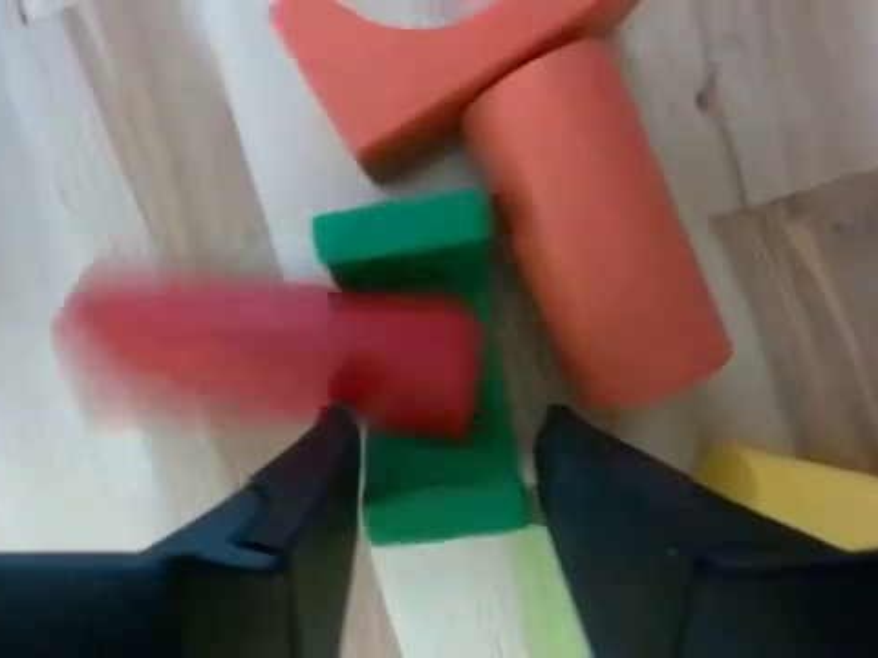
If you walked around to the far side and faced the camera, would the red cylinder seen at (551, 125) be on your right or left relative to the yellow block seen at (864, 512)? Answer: right
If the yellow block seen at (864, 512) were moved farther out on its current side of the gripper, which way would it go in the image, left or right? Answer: right
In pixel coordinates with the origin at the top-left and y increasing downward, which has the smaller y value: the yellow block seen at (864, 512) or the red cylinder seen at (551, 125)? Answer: the red cylinder
